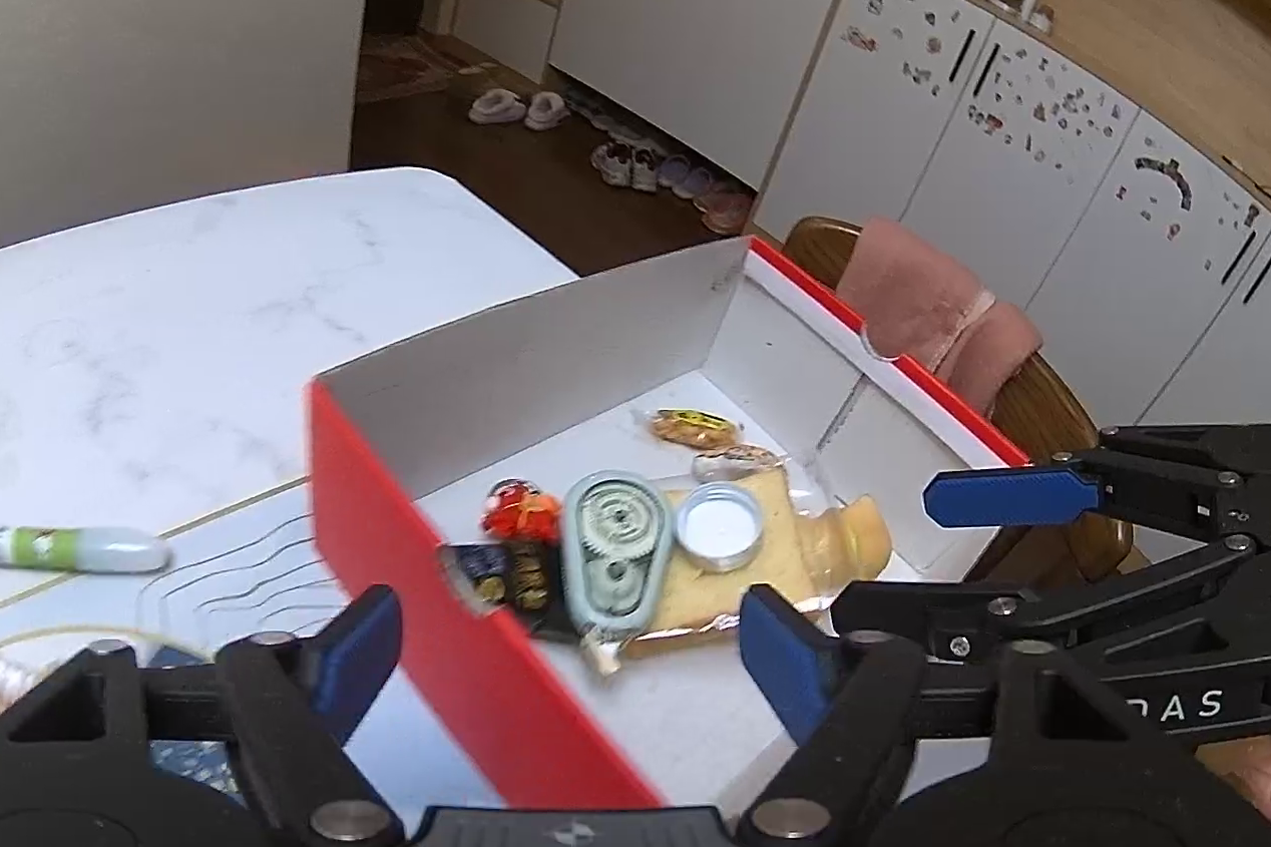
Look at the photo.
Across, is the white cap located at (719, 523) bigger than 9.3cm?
No
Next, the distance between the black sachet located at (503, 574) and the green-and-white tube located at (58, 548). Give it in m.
0.21m
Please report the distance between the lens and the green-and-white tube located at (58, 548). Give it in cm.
28cm
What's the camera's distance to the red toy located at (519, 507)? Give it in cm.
36cm
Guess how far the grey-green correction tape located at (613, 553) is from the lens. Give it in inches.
13in
